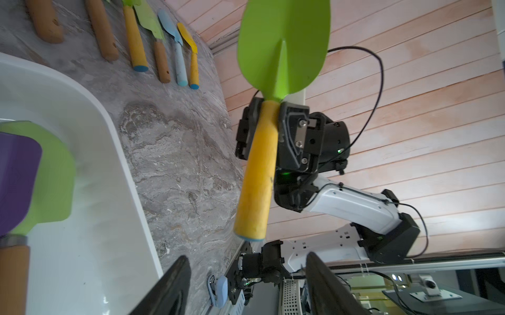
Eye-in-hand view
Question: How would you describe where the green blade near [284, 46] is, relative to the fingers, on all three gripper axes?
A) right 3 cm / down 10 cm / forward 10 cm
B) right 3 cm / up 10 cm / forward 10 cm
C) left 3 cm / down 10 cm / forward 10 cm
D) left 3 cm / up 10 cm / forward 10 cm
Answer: B) right 3 cm / up 10 cm / forward 10 cm

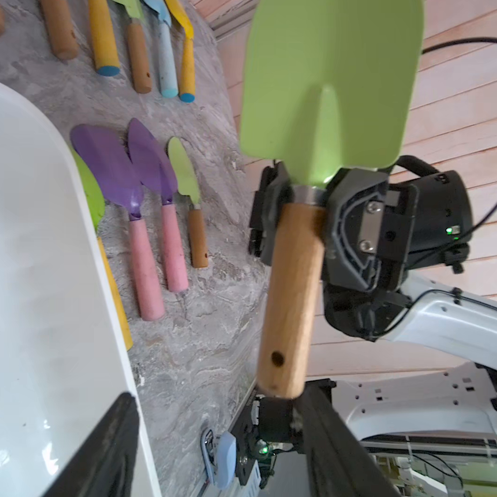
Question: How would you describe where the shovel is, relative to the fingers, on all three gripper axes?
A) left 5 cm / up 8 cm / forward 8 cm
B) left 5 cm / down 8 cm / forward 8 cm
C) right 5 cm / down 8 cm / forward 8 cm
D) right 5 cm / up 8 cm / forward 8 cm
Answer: D) right 5 cm / up 8 cm / forward 8 cm

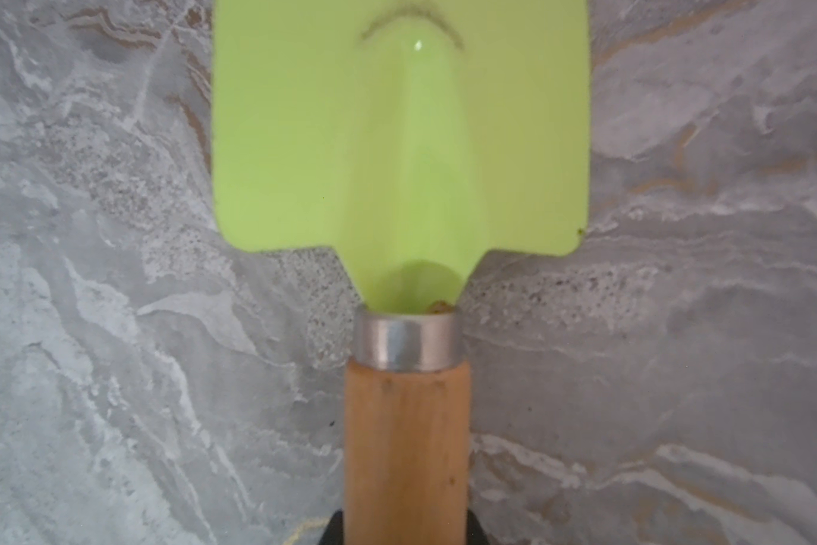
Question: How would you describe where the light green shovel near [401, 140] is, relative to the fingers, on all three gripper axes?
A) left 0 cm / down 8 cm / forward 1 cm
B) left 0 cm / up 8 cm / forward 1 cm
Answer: B) left 0 cm / up 8 cm / forward 1 cm

